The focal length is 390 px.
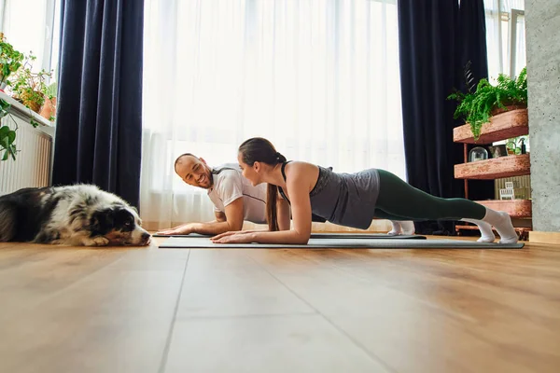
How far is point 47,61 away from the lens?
3.71 m

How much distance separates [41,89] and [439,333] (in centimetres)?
377

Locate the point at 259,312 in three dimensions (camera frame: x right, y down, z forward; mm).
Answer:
(-30, 179, 558)

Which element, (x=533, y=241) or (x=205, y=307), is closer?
(x=205, y=307)

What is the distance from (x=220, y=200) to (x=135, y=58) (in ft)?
6.16

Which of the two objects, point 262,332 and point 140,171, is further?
point 140,171

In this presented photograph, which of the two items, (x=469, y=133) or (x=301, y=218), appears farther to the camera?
(x=469, y=133)

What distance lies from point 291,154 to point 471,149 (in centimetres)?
186

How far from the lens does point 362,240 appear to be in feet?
7.75

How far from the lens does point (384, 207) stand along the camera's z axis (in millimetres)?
1926

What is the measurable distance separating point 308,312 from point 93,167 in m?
3.30

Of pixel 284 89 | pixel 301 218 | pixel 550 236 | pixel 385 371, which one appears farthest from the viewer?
pixel 284 89

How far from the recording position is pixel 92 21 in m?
3.51

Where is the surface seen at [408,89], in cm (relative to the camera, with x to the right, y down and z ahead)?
(137, -103, 422)

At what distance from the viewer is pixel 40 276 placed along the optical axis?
34.3 inches

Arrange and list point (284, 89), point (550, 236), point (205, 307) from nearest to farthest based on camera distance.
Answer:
point (205, 307), point (550, 236), point (284, 89)

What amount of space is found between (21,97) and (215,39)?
68.7 inches

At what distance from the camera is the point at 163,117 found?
367cm

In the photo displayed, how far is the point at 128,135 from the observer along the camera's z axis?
3.54m

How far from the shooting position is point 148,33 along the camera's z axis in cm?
375

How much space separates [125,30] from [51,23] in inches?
30.9

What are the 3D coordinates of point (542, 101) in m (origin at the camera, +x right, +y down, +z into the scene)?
(1.80, -0.58, 2.70)

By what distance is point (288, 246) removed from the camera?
1749 millimetres
